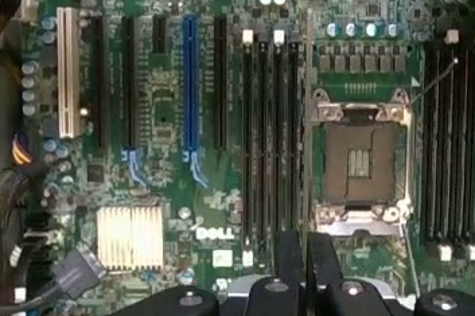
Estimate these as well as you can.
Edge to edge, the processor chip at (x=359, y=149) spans 0.048 metres.
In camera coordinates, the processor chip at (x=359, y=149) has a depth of 0.368 metres.
